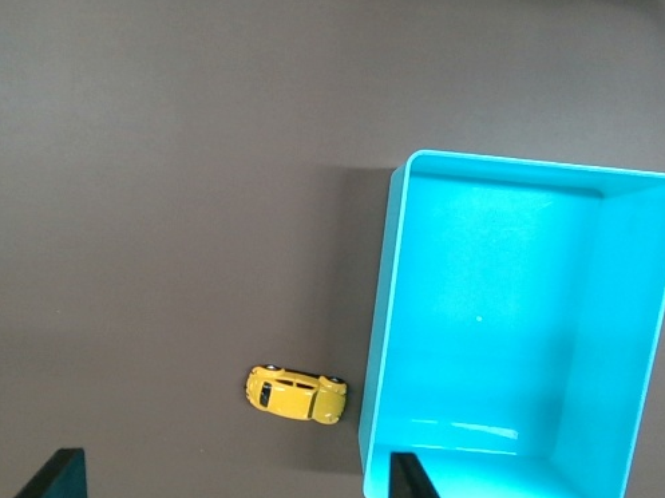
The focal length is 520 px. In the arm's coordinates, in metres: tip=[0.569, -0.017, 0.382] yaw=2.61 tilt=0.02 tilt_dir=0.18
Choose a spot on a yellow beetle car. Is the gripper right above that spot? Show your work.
Yellow beetle car: at (282, 392)
Spot straight below the gripper: (268, 284)
Offset right in the image ≈ 0.014 m
Offset up in the image ≈ -0.109 m
Image right, in the arm's axes = (cos(yaw), sin(yaw)) = (cos(2.61), sin(2.61)) = (-0.862, 0.507)
Image up, in the arm's axes = (-sin(yaw), cos(yaw)) = (-0.507, -0.862)
Move = offset right × image right + offset up × image up = 0.014 × (-0.862, 0.507) + (-0.109) × (-0.507, -0.862) = (0.043, 0.101) m
New position = tip + move = (0.569, -0.017) + (0.043, 0.101) = (0.612, 0.084) m
Length of the move = √(0.043² + 0.101²) = 0.110 m
Lined up (within 0.02 m)? 0.110 ≥ 0.02, so no
